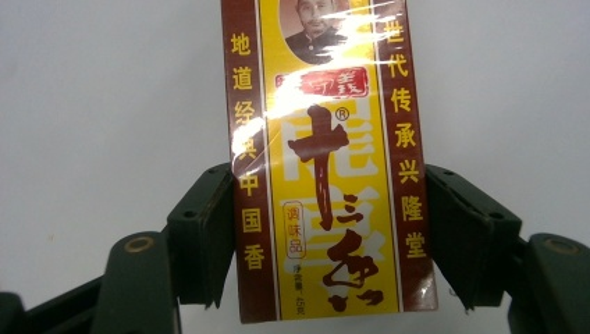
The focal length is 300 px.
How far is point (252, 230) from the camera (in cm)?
8.0
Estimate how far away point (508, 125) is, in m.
0.118
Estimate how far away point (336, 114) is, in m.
0.081
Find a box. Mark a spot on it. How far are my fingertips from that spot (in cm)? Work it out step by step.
Where the fingertips would meet: pixel (322, 184), depth ≈ 11.2 cm
Box: pixel (334, 260), depth ≈ 7.8 cm
Forward = object depth - fingertip depth = 7.8 - 11.2 = -3.4 cm
Right of the fingertips ≈ 0.0 cm
Down from the fingertips ≈ 1.8 cm
Straight-line distance = sqrt(forward^2 + right^2 + down^2) = sqrt((-3.4)^2 + 0.0^2 + 1.8^2) = 3.8 cm
